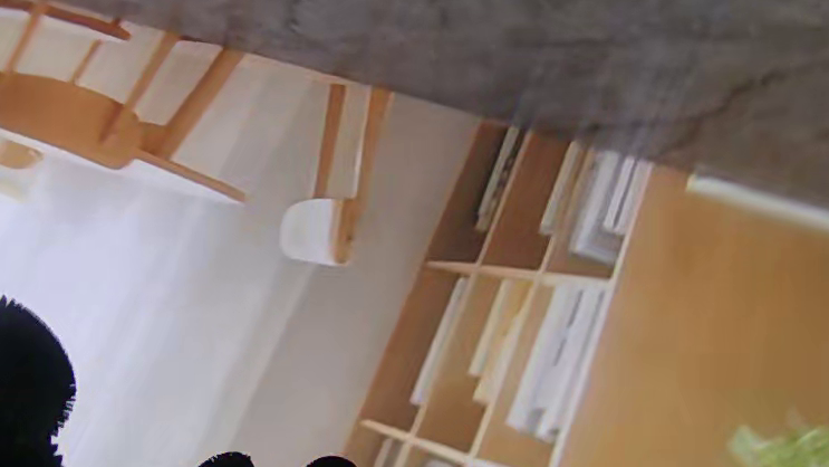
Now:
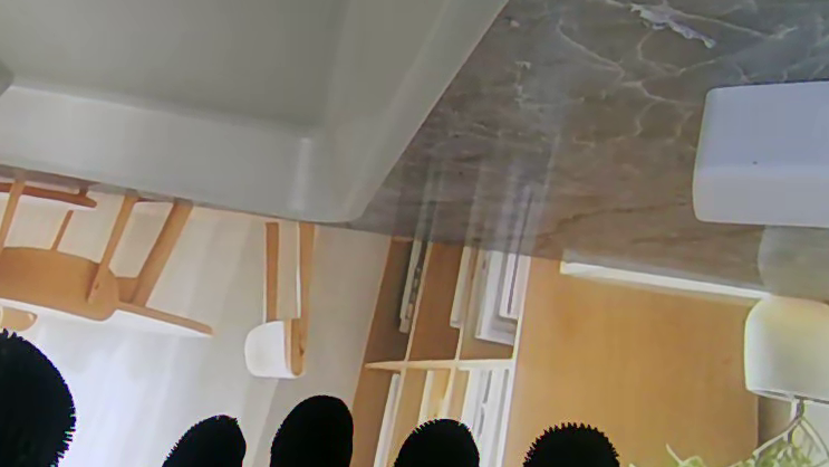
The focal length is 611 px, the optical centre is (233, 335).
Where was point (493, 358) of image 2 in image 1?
[588, 276]
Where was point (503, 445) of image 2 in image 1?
[584, 379]
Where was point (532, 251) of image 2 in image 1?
[660, 153]
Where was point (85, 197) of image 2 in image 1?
[118, 27]
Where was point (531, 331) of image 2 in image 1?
[639, 253]
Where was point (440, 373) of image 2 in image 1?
[518, 285]
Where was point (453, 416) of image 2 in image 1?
[526, 337]
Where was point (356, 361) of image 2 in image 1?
[415, 257]
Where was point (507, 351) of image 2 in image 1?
[605, 270]
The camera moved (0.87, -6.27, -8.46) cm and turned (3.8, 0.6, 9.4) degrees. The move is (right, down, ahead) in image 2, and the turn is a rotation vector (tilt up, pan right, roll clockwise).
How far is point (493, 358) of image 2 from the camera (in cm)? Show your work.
Same point in image 1: (588, 276)
Lens distortion: small
With the camera's turn undone = (588, 276) rotated by (-3.8, -0.6, -9.4) degrees = (566, 261)
Shift in y = 261 - 358 = -97 px
Pixels from centre = 261 - 335 = -74 px
Depth = (focal length · move down - pixels from centre · move ahead) / shift = (611 · (-6.27) - (-74) · (-8.46)) / (-97) = (-3830.97 - 626.04) / (-97) = -4457.01 / (-97) = 45.9 cm
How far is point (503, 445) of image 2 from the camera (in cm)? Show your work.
Same point in image 1: (584, 379)
Lens distortion: small
With the camera's turn undone = (584, 379) rotated by (-3.8, -0.6, -9.4) degrees = (583, 362)
Shift in y = 362 - 445 = -83 px
Pixels from centre = 362 - 335 = 27 px
Depth = (focal length · move down - pixels from centre · move ahead) / shift = (611 · (-6.27) - 27 · (-8.46)) / (-83) = (-3830.97 - (-228.42)) / (-83) = -3602.55 / (-83) = 43.4 cm
